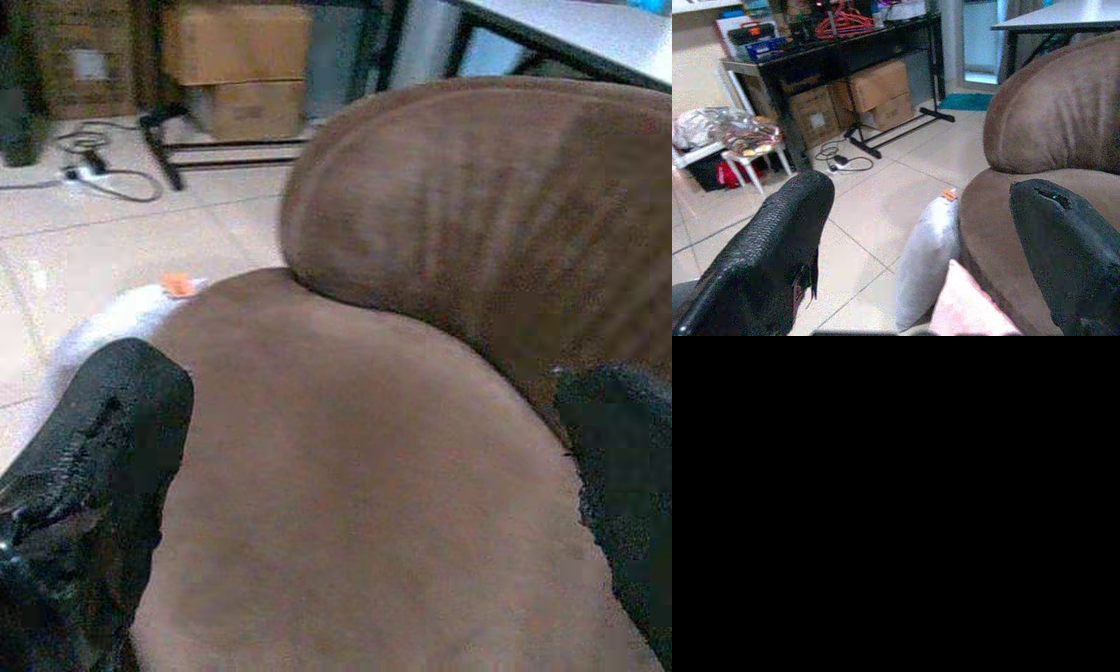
Input: Find the depth of the point at (814, 187). (Unit: cm) Answer in JSON.
Output: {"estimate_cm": 8.8}
Input: Check whether the distance from the camera to the point at (1091, 126) is below 140 cm. Answer in JSON.
Output: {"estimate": true}
Input: Which sits closer to the camera, the pink pillow near (973, 310) or the point at (859, 294), in this frame? Answer in JSON.
Output: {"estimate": "pink pillow near (973, 310)"}
Input: Which is closer to the camera if you compare the point at (968, 202) and the point at (1033, 198)? Answer in JSON.
Output: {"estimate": "point at (1033, 198)"}
Input: Tell me the distance between the point at (968, 202) and the point at (859, 294). (Unit: cm) Answer in JSON.
Output: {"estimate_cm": 53.2}
